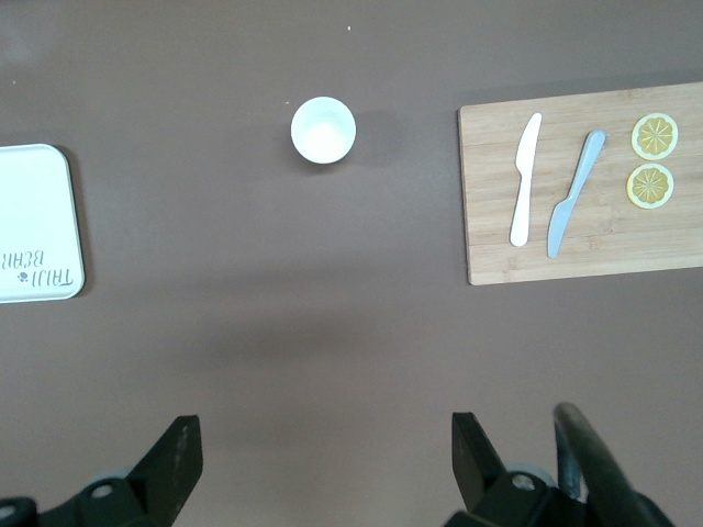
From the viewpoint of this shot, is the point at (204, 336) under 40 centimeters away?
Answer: No.
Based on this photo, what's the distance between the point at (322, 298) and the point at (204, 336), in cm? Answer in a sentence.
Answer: The real-world distance between the point at (322, 298) and the point at (204, 336) is approximately 18 centimeters.
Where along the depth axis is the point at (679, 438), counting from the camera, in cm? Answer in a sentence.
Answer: In this image, the depth of the point at (679, 438) is roughly 60 centimeters.
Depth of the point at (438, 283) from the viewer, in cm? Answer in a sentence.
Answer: Seen from the camera, the point at (438, 283) lies at a depth of 59 centimeters.
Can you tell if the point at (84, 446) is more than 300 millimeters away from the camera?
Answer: Yes.
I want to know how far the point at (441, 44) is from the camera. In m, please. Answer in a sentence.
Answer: From the viewpoint of this photo, the point at (441, 44) is 0.56 meters away.
